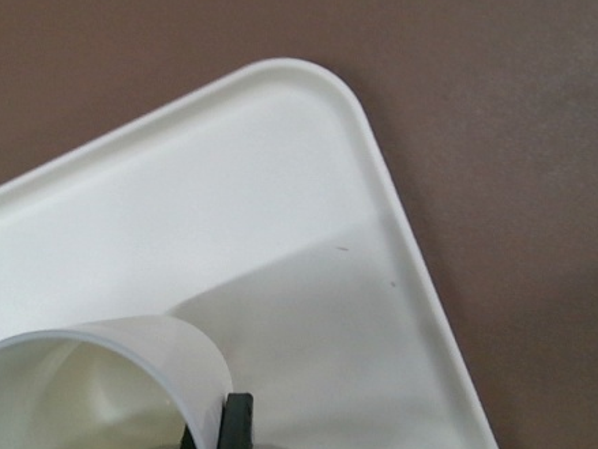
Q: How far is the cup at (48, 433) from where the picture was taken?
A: About 17.3 centimetres
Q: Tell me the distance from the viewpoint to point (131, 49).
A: About 22.0 centimetres
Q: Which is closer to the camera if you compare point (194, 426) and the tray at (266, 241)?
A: Point (194, 426)
